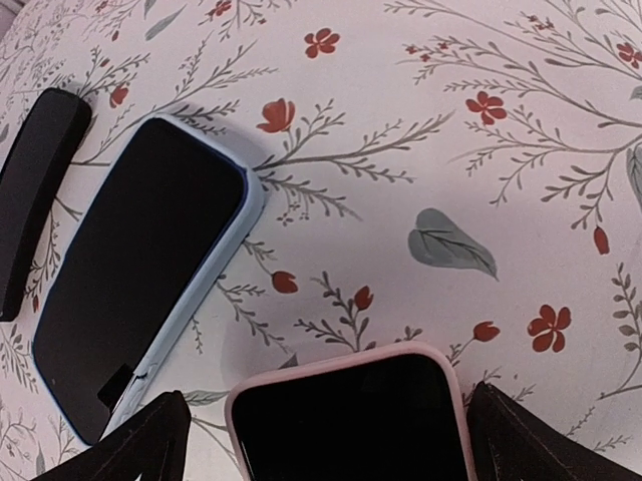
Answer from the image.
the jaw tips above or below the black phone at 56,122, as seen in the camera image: below
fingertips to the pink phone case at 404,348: 1.2 inches
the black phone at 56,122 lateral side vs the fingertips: left
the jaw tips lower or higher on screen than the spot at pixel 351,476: higher
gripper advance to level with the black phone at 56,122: 4.2 inches
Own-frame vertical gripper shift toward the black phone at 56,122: up
